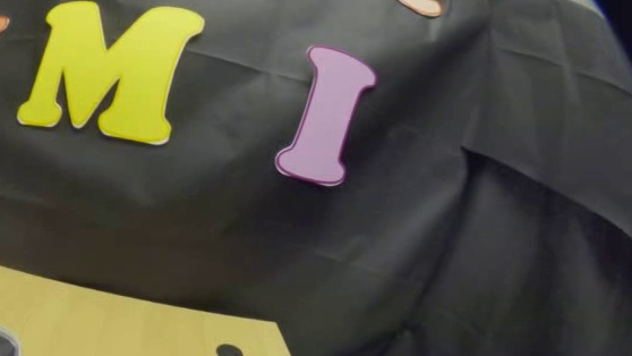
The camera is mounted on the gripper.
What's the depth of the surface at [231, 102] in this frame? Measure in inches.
25.6 inches
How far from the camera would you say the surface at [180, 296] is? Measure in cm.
67.9 centimeters
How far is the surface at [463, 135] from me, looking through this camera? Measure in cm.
90.2 centimeters
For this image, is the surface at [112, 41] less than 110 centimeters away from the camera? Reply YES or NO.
YES
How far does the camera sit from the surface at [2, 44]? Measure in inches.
19.2 inches
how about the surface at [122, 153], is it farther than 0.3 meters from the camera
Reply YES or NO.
YES
